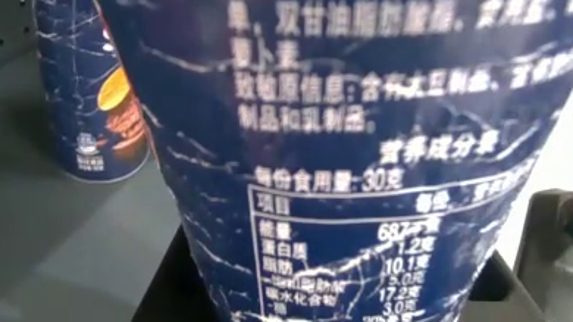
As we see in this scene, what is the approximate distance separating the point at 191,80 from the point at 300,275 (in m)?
0.027

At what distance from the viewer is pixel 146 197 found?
0.335m

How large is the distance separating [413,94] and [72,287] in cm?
28.4

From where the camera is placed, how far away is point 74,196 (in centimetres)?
32.1

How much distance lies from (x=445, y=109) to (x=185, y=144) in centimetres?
2.6

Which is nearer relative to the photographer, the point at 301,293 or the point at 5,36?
the point at 301,293

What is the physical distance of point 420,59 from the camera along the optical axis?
4.0cm

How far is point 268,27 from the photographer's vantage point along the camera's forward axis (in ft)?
0.129

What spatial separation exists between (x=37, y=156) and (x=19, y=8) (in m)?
0.130

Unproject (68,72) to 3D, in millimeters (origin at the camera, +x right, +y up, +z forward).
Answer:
(-120, 48, 264)

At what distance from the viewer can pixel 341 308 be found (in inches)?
2.40

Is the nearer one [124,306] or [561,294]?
[124,306]

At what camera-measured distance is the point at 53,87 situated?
0.275 metres

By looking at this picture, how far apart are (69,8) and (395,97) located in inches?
9.21

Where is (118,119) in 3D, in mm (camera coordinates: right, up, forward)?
(-104, 25, 298)

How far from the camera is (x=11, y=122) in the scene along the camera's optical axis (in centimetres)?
35.1

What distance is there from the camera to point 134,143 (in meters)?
0.323

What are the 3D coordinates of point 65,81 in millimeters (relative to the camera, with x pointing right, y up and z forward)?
(-123, 44, 269)

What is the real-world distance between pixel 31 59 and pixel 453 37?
43.0 centimetres

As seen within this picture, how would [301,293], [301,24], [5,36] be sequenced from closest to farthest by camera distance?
[301,24] < [301,293] < [5,36]

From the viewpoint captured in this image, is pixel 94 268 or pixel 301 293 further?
pixel 94 268

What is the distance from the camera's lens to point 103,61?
26.0 cm

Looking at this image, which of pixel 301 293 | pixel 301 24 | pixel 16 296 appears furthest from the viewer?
pixel 16 296
